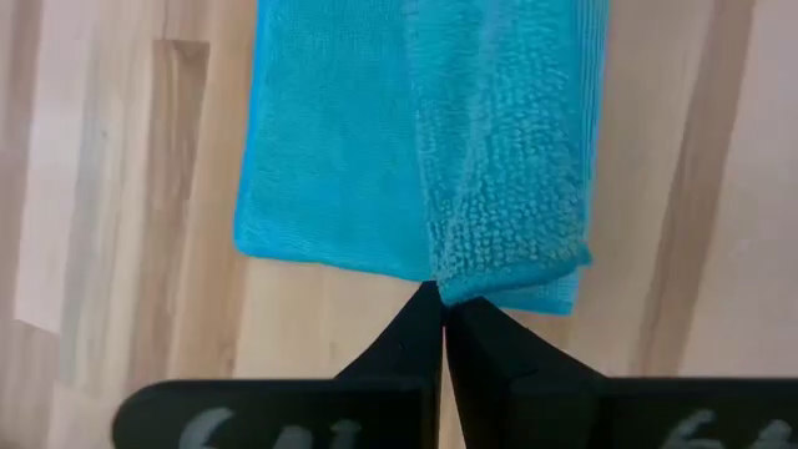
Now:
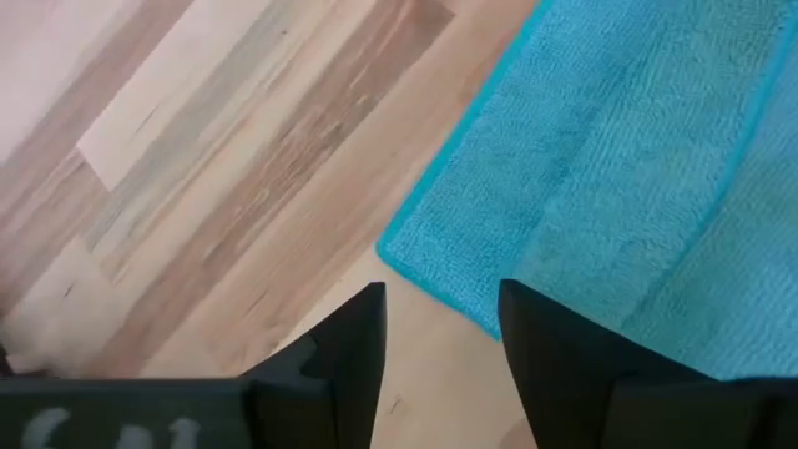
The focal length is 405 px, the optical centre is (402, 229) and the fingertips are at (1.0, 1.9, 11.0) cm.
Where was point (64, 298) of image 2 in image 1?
[74, 428]
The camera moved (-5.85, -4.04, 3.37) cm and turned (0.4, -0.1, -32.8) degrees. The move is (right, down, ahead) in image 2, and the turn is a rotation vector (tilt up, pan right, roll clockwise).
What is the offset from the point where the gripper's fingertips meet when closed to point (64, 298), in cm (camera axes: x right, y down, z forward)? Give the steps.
In image 1: (74, 428)
Lens distortion: small
Corrected for the turn = (74, 428) rotated by (-0.4, 0.1, 32.8) degrees = (18, 221)
Disparity in y = 221 − 298 = -77 px
Pixels from centre = 221 − 229 = -8 px
Depth = (focal length × move down − pixels from centre × move ahead) / disparity = (405 × (-4.04) − (-8) × 3.37) / (-77) = (-1636.2 − (-26.96)) / (-77) = -1609.24 / (-77) = 20.9 cm
Right of the camera ≈ -17.7 cm
Down from the camera ≈ 3.6 cm
From the fingertips = (right, down, depth) − fingertips = (-17.7, 3.6, 20.9) − (1.0, 1.9, 11.0) = (-18.7, 1.7, 9.9) cm
Is that point where the fingertips would close? no
